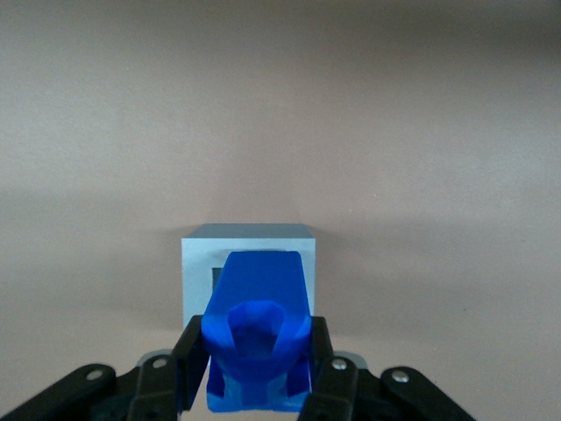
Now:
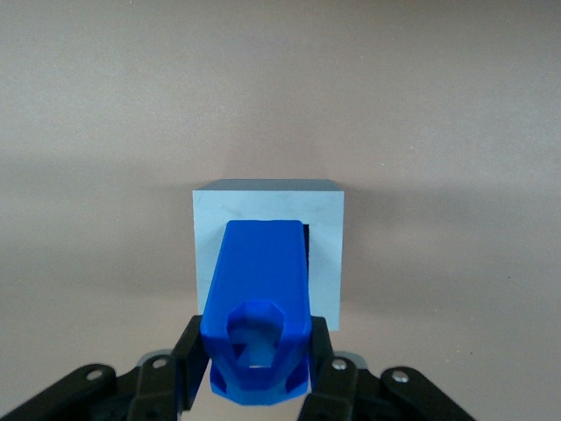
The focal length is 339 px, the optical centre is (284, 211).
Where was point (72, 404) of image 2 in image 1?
on the gripper
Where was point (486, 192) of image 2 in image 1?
[441, 234]
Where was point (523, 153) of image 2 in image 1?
[469, 200]
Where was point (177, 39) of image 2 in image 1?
[167, 100]
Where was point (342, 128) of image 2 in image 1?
[314, 178]
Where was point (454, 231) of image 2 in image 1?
[414, 269]
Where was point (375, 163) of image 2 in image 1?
[343, 209]
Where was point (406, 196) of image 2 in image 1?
[371, 237]
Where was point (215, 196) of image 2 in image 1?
[201, 244]
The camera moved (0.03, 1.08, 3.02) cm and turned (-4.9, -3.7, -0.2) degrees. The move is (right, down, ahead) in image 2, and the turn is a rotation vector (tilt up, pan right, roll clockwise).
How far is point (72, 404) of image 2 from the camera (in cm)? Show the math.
In image 1: it moves with the camera, so can't triangulate
Estimated depth ~ 8.8 cm
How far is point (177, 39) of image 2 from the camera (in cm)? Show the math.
In image 1: (167, 100)
Lens distortion: small
With the camera's turn undone = (167, 100) rotated by (4.9, 3.7, 0.2) degrees = (188, 69)
Disparity in y = 69 - 39 = 30 px
Pixels from centre = 69 - 211 = -142 px
Depth = (focal length * move down - pixels from centre * move ahead) / disparity = (339 * 1.08 - (-142) * 3.02) / 30 = (366.12 - (-428.84)) / 30 = 794.96 / 30 = 26.5 cm
